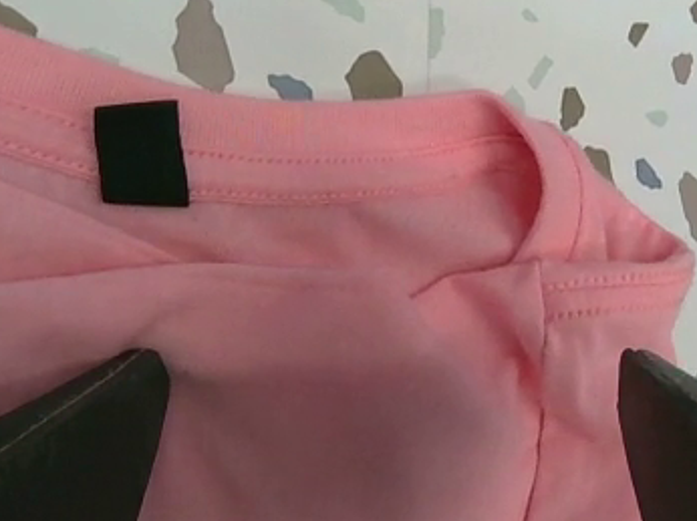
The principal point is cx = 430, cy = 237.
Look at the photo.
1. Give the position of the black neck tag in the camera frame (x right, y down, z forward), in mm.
[-53, -16, 145]
